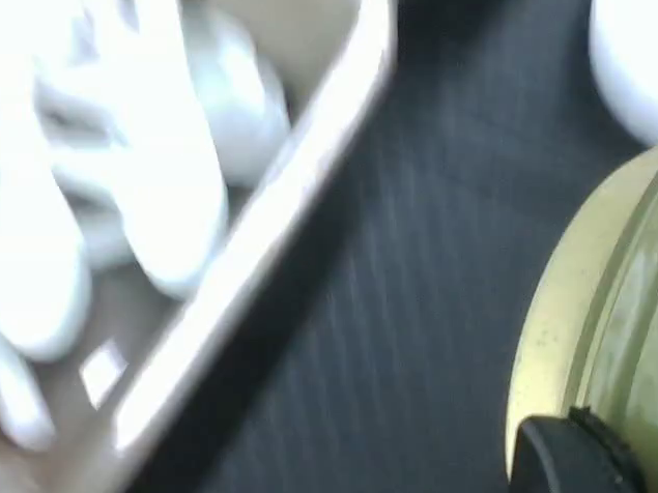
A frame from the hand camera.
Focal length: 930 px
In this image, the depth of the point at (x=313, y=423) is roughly 14.9 in.
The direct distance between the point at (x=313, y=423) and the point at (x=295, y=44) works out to 6.0 in.
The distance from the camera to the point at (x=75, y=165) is 14.8 in.
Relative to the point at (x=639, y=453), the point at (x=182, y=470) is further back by 10.4 in.
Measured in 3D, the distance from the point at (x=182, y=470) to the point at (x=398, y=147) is 6.4 in.
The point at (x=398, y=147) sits 15.9 in from the camera.
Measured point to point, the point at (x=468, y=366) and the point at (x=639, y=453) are 11.0 in apart.
